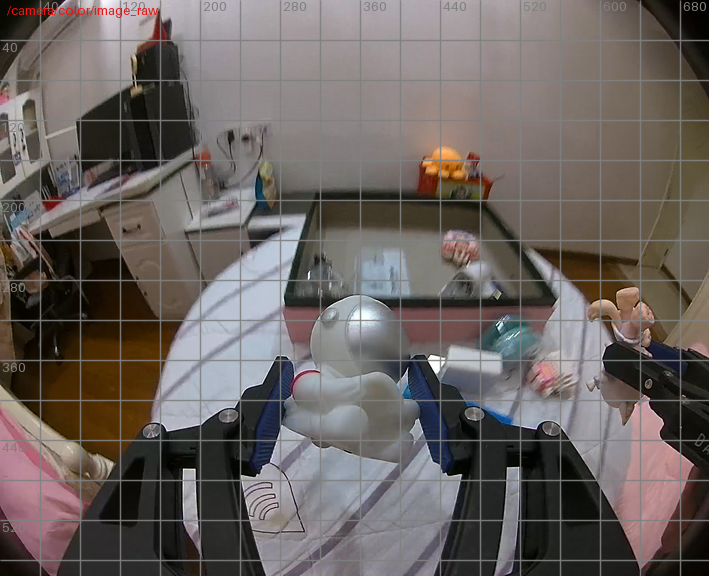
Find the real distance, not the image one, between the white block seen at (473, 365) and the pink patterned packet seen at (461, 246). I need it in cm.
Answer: Approx. 19.3 cm.
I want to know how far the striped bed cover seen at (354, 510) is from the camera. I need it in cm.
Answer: Approx. 14.7 cm.
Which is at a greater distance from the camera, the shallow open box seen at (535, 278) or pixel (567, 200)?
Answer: Pixel (567, 200).
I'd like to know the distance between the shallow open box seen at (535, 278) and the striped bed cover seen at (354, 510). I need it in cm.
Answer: Approx. 29.8 cm.
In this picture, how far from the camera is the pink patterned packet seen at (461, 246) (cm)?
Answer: Approx. 34.3 cm.
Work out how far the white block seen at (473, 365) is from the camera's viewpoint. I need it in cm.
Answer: Approx. 20.1 cm.
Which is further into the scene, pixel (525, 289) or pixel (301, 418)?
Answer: Pixel (525, 289).
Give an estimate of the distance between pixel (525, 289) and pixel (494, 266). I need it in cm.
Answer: Approx. 7.5 cm.
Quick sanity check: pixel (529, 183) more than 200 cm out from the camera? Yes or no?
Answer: No.
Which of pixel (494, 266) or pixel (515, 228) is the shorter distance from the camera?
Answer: Pixel (494, 266).
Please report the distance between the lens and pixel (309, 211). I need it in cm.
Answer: Approx. 35.1 cm.
